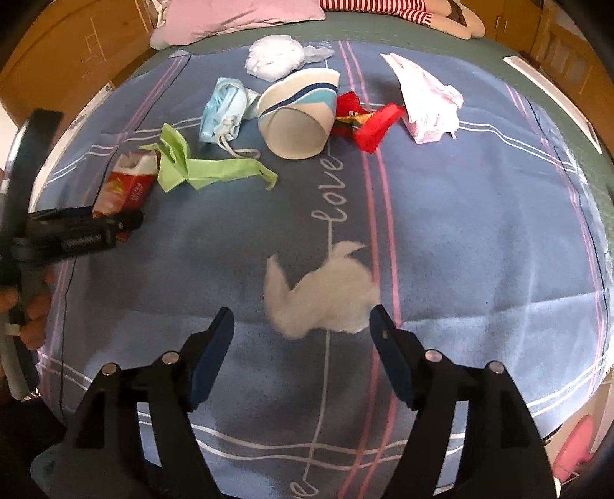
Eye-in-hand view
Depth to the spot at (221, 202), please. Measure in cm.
roughly 18.4 centimeters
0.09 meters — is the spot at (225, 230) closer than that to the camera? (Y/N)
N
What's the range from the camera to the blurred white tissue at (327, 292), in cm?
roughly 14.6 centimeters
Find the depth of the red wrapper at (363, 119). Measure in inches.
roughly 6.3 inches
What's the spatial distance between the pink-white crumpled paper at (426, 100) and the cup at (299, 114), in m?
roughly 0.114 meters
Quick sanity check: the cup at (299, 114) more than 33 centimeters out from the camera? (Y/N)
N
